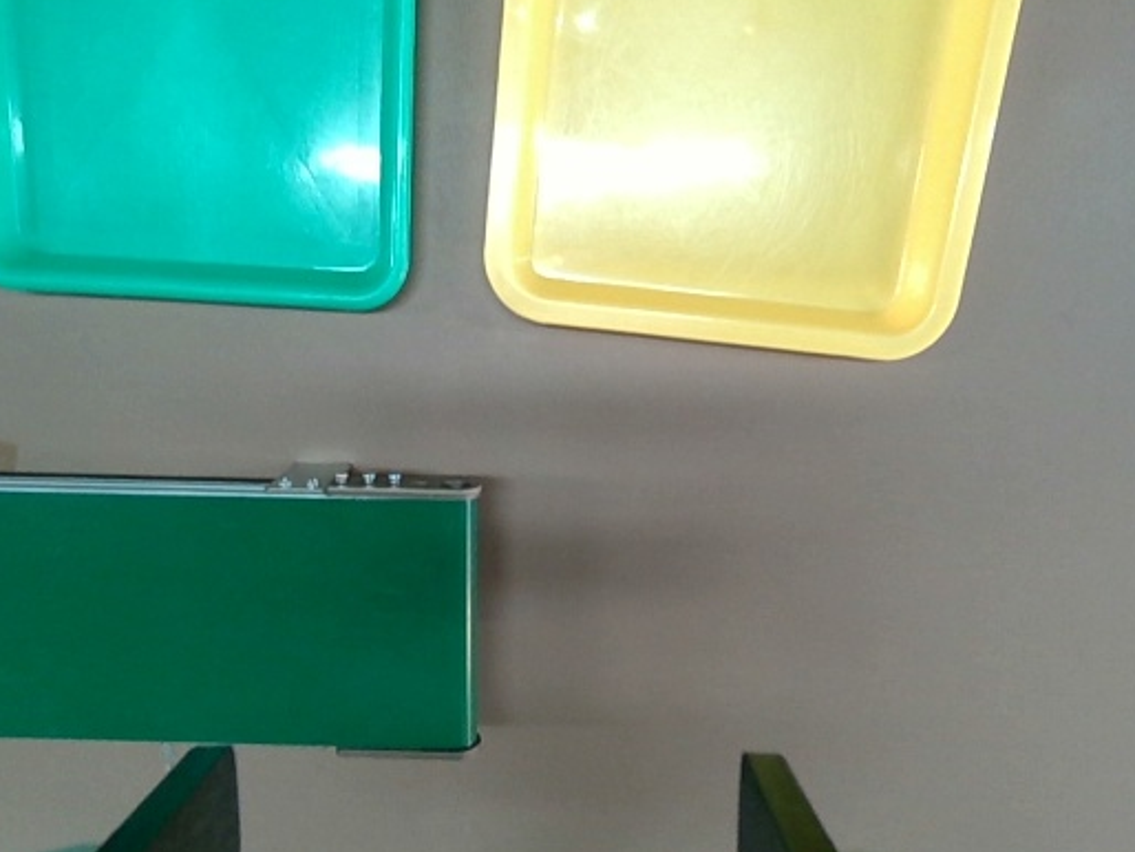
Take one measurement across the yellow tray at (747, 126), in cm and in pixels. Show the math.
Physical size ~ 26.7 cm
Edges: (497, 107), (987, 147)
Size in the image = sqrt((987 - 497)**2 + (147 - 107)**2) = 492 px
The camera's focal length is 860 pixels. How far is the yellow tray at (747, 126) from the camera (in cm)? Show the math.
Depth = focal length * physical size / size in the image = 860 * 26.7 / 492 = 46.7 cm
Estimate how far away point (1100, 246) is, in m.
0.49
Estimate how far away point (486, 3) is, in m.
0.47
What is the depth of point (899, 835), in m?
0.58
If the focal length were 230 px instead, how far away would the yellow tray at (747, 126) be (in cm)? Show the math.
Depth = focal length * physical size / size in the image = 230 * 26.7 / 492 = 12.5 cm
